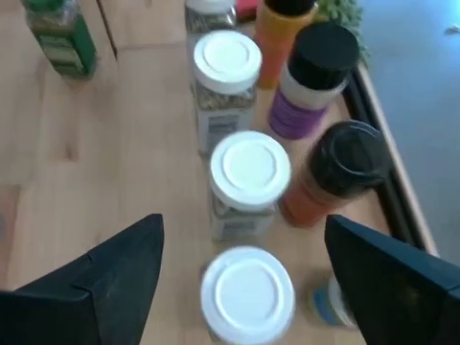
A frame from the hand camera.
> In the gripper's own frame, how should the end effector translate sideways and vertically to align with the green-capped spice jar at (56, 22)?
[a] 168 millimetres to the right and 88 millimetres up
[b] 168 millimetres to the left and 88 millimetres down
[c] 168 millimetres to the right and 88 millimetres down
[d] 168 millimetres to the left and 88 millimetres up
d
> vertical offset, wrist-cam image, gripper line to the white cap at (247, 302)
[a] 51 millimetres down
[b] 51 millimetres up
a
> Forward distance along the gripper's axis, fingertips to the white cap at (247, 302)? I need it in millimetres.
18 millimetres
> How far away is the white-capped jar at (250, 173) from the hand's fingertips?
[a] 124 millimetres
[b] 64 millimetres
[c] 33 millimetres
b
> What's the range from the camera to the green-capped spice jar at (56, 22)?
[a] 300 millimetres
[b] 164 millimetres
a
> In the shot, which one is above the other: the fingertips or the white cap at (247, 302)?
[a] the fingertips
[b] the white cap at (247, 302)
a
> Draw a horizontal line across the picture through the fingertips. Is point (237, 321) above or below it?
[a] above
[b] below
b
